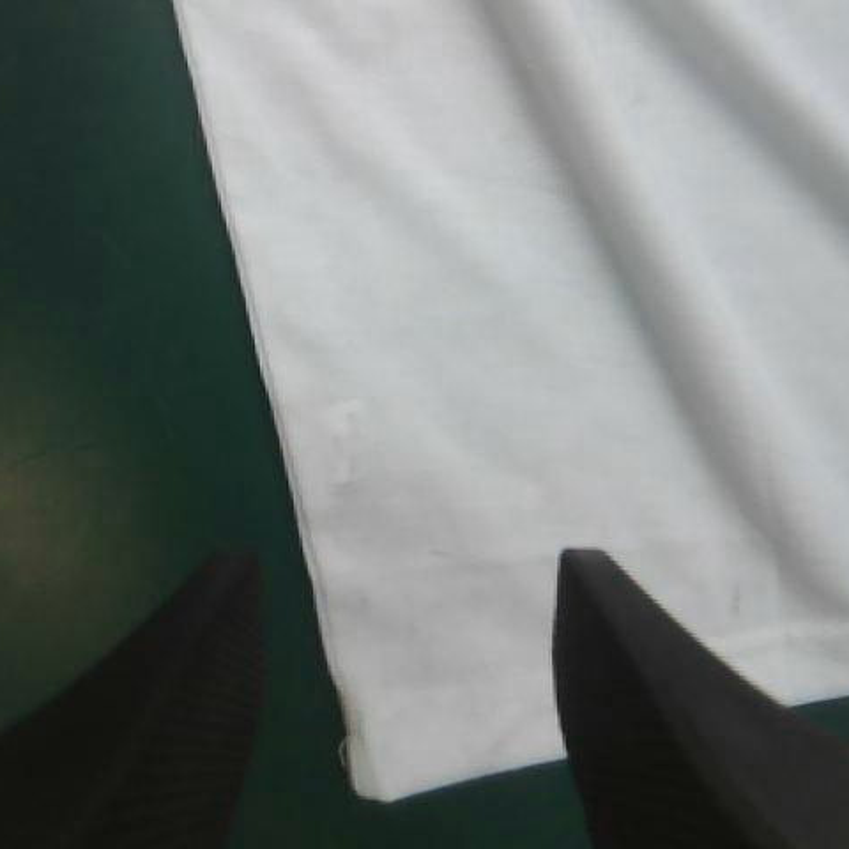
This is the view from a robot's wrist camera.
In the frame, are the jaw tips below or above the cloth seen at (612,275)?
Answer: The jaw tips appear below the cloth seen at (612,275) in the frame.
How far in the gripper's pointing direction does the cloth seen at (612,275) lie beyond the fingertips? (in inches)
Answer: Approx. 4.9 in.
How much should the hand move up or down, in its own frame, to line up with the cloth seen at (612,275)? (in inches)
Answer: Jog 0.7 in up.
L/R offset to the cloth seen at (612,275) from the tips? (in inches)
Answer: Best guess: 2.1 in to the right.
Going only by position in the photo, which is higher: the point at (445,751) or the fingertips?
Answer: The fingertips are higher in the photo.
